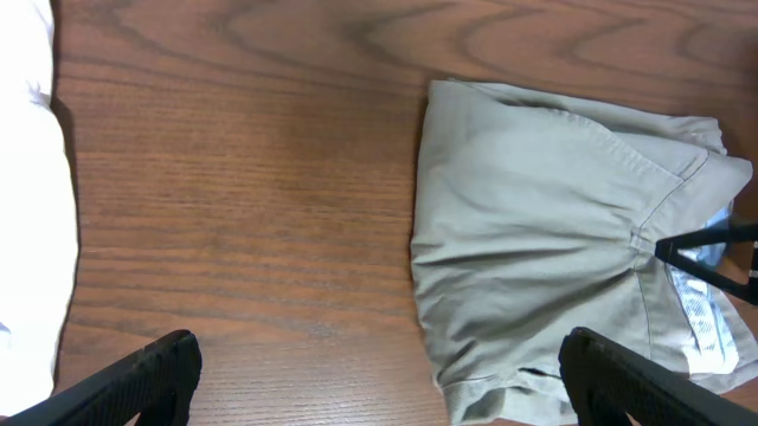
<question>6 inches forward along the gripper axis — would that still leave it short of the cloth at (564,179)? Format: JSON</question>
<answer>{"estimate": true}</answer>
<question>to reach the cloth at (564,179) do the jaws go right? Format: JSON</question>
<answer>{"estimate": true}</answer>
